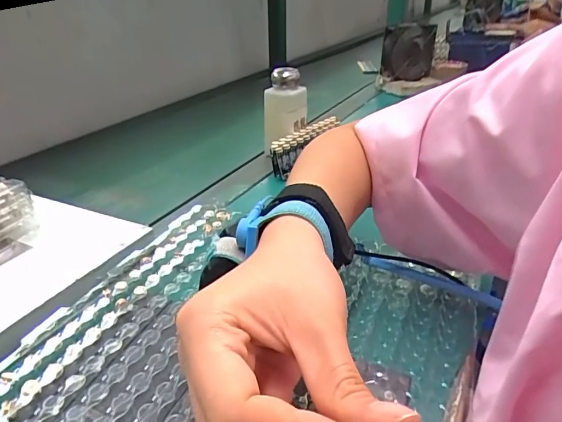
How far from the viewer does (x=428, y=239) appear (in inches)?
12.59

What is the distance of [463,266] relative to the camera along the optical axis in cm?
32.9

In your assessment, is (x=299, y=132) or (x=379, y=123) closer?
(x=379, y=123)

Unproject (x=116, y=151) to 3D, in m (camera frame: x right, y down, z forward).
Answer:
(-0.327, -0.118, 0.849)

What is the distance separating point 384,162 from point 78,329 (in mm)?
266

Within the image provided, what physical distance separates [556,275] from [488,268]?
0.12 meters

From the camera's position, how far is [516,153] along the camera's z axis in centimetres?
24.6

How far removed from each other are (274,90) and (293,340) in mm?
523

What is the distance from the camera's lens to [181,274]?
38.6cm

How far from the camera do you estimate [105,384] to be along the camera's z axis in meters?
0.28

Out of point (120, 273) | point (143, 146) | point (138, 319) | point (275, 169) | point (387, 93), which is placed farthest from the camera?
point (387, 93)

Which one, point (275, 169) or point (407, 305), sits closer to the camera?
point (407, 305)

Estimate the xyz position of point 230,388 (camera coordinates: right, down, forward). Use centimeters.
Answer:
(-1.6, 5.5, 13.2)

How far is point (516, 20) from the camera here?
7.121 ft

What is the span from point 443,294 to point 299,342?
0.811 ft

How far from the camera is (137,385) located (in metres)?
0.28

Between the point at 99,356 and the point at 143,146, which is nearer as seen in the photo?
the point at 99,356

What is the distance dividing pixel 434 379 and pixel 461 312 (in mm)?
80

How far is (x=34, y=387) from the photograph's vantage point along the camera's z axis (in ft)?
0.92

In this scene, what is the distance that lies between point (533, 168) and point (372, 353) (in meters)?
0.16

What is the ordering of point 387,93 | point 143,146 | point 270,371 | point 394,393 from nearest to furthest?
1. point 270,371
2. point 394,393
3. point 143,146
4. point 387,93

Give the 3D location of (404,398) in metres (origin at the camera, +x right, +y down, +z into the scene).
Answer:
(0.080, 0.121, 0.275)

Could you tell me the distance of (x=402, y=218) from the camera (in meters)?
0.32
